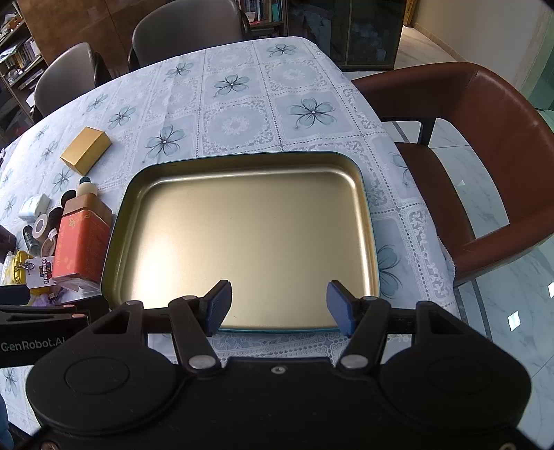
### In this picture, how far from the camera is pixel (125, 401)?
Approximately 0.038 m.

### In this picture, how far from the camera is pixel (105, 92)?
Approximately 0.523 m.

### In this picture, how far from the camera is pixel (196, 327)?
Approximately 0.074 m.

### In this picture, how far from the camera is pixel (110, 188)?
Approximately 0.356 m.

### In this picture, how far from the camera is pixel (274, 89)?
Approximately 0.432 m.

